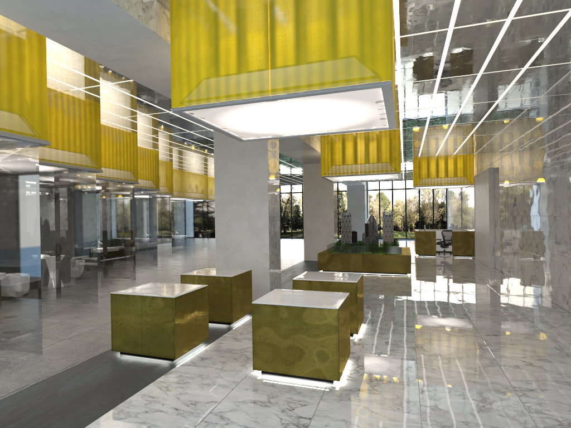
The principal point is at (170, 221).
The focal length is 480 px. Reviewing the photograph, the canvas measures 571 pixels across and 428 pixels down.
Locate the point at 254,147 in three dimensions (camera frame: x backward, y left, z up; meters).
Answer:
(-13.56, -2.42, 2.09)

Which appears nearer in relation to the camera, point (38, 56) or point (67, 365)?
point (67, 365)

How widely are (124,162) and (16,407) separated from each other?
1287 centimetres

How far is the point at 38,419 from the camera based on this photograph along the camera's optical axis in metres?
5.91

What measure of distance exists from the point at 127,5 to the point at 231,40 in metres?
1.55

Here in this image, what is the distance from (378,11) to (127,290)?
594 cm

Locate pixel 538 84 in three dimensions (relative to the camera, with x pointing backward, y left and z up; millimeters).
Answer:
(-12624, -9804, 3631)

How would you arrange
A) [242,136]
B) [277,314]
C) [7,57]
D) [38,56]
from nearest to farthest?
[277,314] < [7,57] < [38,56] < [242,136]

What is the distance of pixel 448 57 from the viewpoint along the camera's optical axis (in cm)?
1033

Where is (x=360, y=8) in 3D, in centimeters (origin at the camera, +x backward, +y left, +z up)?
(-610, -246, 274)

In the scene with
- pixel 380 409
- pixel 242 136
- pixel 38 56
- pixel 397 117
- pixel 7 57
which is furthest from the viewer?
pixel 397 117

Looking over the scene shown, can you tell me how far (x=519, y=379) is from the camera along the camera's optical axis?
713 centimetres

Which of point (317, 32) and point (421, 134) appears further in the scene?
point (421, 134)

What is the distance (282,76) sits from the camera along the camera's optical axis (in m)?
6.55

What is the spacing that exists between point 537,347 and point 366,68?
6.63 meters

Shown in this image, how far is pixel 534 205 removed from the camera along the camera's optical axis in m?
14.9

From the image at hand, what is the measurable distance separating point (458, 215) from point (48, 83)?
115 feet

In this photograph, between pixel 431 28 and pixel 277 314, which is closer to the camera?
pixel 277 314

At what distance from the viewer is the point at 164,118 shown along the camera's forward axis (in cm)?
1632

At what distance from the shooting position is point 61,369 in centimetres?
785

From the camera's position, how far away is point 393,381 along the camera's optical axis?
710cm

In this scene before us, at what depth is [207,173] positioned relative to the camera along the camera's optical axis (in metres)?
36.8

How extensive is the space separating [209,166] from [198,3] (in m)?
25.3
